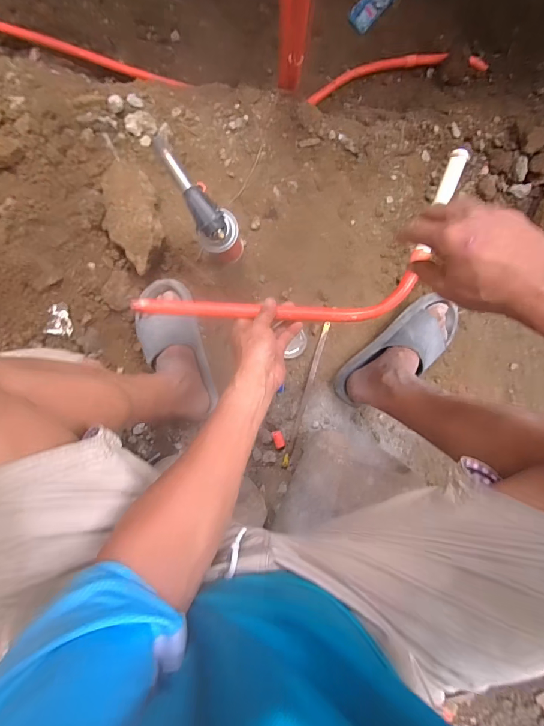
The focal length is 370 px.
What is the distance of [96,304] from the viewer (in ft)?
2.267

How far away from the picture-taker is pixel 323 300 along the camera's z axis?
0.734 metres

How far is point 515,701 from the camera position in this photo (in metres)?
0.908

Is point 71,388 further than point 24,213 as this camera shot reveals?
No

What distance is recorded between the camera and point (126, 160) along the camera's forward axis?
68.0cm

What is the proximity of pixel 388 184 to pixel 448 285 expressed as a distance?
52.7 centimetres

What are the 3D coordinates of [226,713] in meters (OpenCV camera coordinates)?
(-0.026, 0.198, 0.216)

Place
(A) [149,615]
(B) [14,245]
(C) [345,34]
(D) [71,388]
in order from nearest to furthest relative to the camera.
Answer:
(A) [149,615], (D) [71,388], (B) [14,245], (C) [345,34]

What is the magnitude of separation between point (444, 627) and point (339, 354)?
47.9cm

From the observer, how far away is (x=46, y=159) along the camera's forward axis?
64.9 cm

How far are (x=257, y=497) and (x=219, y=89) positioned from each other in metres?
0.773

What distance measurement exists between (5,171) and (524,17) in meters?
1.145

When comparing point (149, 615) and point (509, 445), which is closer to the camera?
point (149, 615)

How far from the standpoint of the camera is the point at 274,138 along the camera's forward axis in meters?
0.716

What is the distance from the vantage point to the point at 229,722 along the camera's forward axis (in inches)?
8.27

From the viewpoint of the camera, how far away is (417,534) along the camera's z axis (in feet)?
1.351

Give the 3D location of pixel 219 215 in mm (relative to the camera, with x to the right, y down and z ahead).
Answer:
(-73, -203, 501)

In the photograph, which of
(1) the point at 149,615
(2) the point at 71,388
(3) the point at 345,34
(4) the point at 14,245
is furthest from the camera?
(3) the point at 345,34

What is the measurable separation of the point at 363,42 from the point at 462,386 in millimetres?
875

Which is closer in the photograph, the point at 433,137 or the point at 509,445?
the point at 509,445

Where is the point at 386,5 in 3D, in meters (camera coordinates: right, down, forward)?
(0.274, -0.861, 0.873)

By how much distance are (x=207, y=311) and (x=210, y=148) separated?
38.2 centimetres

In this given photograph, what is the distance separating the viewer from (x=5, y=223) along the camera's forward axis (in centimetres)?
60.7
